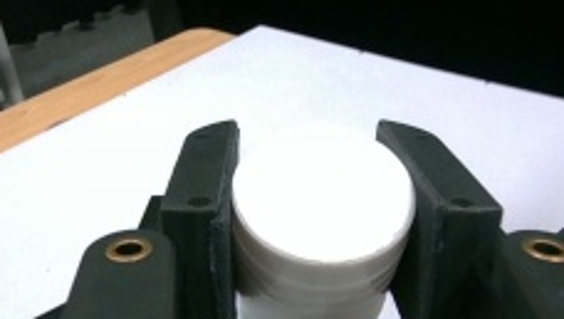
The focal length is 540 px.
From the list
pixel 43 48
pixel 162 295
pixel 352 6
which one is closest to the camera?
pixel 162 295

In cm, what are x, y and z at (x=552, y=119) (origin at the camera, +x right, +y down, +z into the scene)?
(20.7, -3.0, 41.7)

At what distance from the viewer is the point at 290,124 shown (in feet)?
1.367

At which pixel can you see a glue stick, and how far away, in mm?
(320, 204), 90 mm

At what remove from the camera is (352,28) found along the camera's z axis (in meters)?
1.012

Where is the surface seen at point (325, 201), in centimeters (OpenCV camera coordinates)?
(0.7, 0.7, 9.0)

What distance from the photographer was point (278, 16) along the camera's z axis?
115.1 centimetres

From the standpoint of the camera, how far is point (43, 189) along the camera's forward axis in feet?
1.154

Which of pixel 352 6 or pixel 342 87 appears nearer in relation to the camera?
pixel 342 87

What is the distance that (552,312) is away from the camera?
0.206ft

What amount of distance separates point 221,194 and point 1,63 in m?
1.795

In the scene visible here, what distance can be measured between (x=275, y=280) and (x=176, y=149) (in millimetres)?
315

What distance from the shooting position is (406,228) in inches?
3.42

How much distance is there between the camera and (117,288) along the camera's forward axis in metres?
0.067

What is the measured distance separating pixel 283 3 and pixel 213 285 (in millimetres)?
1095

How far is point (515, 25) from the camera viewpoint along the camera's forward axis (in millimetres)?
791

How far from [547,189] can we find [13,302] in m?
0.324

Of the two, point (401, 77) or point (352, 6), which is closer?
point (401, 77)
